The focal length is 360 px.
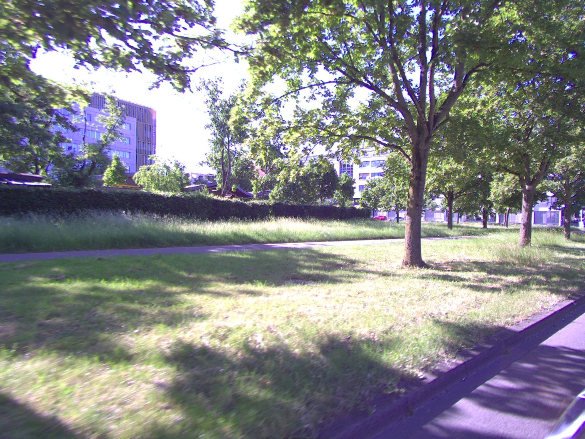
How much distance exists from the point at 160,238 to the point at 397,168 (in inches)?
348

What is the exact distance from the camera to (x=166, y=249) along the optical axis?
12.3m

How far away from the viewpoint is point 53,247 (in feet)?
37.4

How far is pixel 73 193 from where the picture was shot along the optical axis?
71.6 ft

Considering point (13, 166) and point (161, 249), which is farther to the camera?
point (13, 166)

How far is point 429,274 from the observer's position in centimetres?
851

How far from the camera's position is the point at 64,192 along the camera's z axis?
21419mm

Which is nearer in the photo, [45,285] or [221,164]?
[45,285]

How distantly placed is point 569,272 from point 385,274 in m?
4.49

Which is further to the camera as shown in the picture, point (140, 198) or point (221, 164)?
point (221, 164)

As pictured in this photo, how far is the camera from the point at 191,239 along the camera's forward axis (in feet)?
46.9

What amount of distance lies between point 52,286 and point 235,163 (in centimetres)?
2913

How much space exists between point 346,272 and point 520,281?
364 cm

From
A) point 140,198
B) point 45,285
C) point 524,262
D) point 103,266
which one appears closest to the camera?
point 45,285

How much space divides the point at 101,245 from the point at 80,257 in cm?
327

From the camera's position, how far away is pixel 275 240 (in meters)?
16.5

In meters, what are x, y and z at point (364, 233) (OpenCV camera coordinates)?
(4.11, 0.77, 20.65)

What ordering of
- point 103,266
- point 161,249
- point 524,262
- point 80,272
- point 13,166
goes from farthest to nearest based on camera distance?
point 13,166, point 161,249, point 524,262, point 103,266, point 80,272

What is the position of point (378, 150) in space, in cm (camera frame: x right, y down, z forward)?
(380, -291, 1596)

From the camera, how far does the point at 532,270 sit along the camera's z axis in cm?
903

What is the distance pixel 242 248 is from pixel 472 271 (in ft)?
23.6

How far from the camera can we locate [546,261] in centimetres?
1089

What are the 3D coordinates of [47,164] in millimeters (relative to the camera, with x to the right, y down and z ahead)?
(-20700, -4468, 31002)
